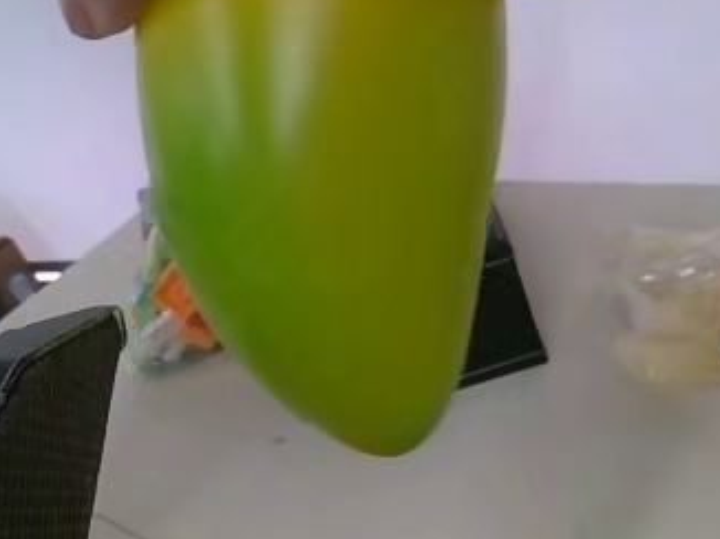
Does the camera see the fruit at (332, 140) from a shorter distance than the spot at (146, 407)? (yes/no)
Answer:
Yes
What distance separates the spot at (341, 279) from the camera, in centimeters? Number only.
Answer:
10.8
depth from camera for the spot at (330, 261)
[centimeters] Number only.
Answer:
10.8
